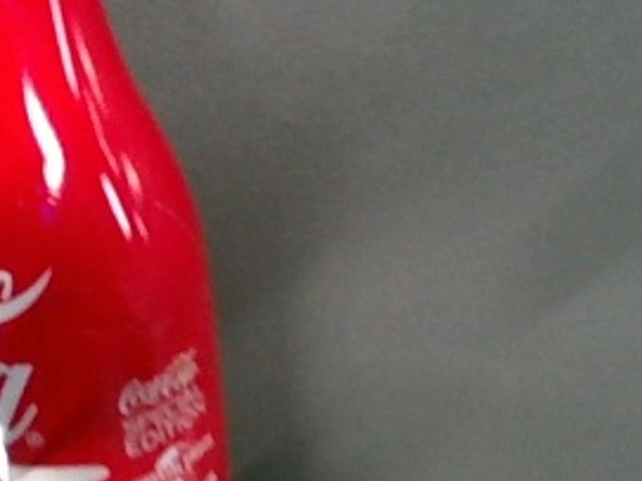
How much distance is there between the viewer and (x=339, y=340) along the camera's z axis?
207 mm

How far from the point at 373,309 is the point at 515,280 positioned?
32mm

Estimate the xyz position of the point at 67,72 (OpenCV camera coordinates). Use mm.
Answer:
(-35, -24, 124)

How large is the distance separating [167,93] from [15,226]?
63 millimetres

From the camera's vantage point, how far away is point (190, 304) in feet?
0.467

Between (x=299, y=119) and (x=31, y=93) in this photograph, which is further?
(x=299, y=119)

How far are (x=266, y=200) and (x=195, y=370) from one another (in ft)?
0.179

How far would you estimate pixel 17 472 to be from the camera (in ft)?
0.444

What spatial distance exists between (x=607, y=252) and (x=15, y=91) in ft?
0.465

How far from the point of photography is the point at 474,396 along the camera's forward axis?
0.220m

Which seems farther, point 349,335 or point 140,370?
point 349,335

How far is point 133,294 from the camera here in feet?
0.431

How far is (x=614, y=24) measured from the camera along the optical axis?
195 millimetres

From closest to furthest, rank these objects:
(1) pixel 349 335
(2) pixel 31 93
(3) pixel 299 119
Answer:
1. (2) pixel 31 93
2. (3) pixel 299 119
3. (1) pixel 349 335

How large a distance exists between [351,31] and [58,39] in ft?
0.245

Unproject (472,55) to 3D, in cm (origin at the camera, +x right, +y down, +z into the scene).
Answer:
(3.0, -3.8, 19.0)

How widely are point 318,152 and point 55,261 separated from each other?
0.078m

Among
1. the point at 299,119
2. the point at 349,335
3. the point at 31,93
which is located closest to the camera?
the point at 31,93

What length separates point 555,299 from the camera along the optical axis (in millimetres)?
215

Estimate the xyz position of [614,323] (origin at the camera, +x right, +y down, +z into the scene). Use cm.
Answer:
(6.6, 1.9, 22.1)

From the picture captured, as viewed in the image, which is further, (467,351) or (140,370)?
(467,351)

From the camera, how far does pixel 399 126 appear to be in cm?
19.2

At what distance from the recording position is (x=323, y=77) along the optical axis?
18.5 cm
